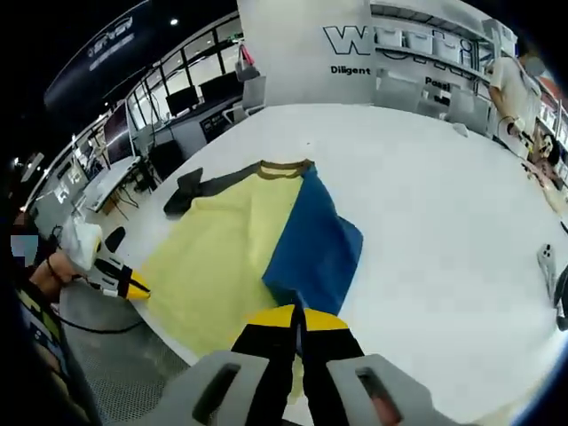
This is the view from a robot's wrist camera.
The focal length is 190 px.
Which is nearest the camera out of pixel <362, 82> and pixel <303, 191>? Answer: pixel <303, 191>
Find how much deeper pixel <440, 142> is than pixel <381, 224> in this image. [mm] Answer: 193
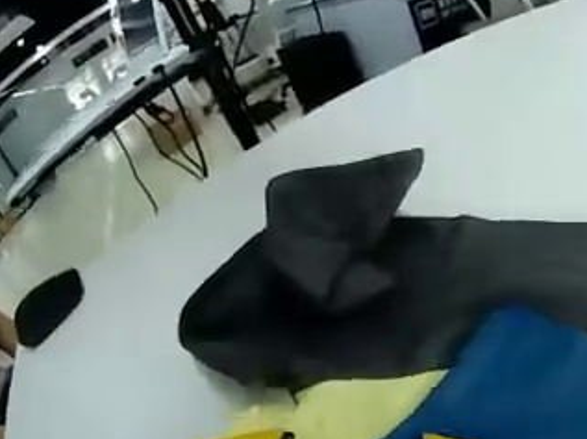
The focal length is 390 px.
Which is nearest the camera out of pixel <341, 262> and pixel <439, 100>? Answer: pixel <341, 262>
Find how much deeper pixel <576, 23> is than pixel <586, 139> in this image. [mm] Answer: 190
